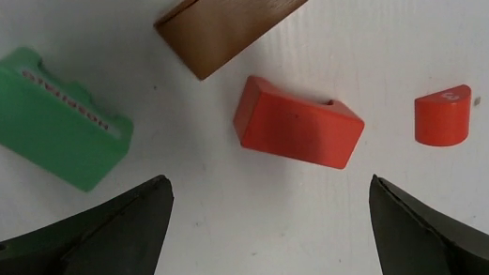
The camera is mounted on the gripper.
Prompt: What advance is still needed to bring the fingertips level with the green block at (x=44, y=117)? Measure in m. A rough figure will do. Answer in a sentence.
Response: Along the tool axis, the green block at (x=44, y=117) sits beyond the tool tip by 0.02 meters.

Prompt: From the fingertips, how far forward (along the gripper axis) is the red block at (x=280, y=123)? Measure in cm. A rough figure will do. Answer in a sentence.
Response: The fingertips would come level with the red block at (x=280, y=123) after a forward move of 4 centimeters.

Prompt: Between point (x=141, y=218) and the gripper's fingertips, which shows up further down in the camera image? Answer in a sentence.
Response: In the camera image, point (x=141, y=218) appears further down.

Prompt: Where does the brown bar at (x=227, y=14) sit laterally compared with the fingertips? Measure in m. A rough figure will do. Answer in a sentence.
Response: To line the gripper up with the brown bar at (x=227, y=14), it needs to move 0.02 meters left.

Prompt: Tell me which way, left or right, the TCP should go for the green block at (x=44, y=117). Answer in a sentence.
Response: Measured against the claw, the green block at (x=44, y=117) lies left.

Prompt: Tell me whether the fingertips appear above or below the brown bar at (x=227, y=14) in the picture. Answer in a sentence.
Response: In the picture, the fingertips are below the brown bar at (x=227, y=14).

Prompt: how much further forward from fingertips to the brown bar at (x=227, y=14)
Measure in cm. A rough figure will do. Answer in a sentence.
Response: The axial distance from the jaws to the brown bar at (x=227, y=14) is 5 centimeters.

